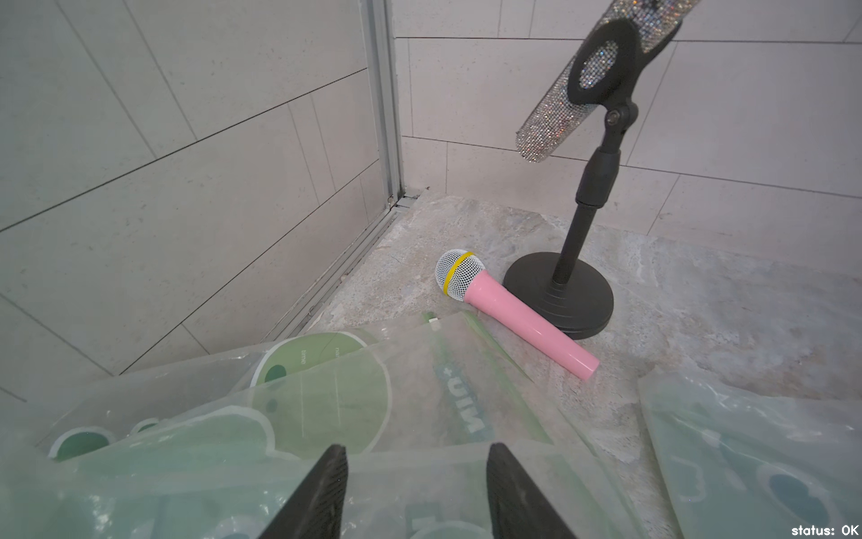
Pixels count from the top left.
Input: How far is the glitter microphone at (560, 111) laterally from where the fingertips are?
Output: right 4.5in
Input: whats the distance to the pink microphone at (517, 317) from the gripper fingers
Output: 8.3in
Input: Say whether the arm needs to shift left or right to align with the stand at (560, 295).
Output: right
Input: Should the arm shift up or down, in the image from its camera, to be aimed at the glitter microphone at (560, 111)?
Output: up
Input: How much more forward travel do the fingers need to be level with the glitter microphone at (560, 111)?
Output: 8.3in
